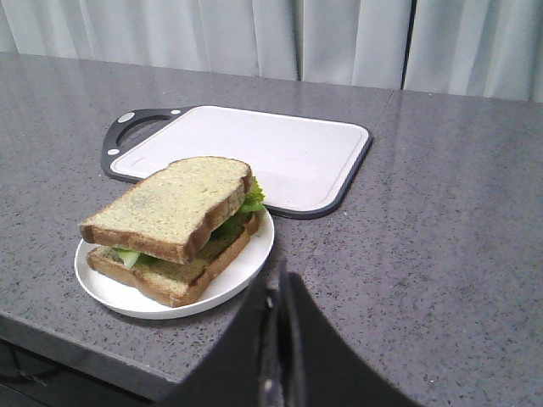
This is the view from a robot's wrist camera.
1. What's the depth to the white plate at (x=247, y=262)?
The camera is 0.386 meters from the white plate at (x=247, y=262).
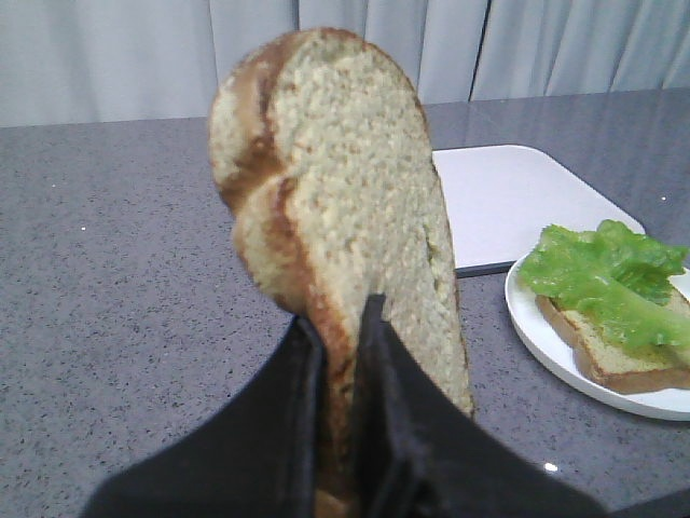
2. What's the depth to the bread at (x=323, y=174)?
The camera is 0.120 meters from the bread at (x=323, y=174).
